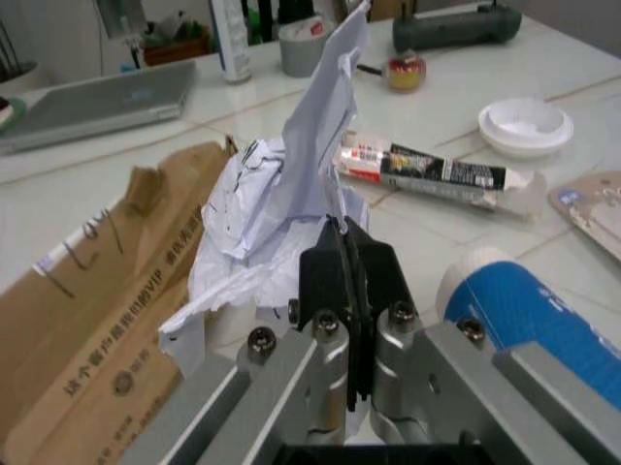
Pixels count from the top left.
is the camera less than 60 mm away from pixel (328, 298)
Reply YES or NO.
NO.
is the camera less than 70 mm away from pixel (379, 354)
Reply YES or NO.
NO.
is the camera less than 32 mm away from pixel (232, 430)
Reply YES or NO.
NO.
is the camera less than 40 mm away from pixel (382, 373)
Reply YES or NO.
NO.
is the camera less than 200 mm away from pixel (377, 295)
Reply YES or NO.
YES.
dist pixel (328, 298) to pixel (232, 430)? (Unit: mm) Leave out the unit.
49
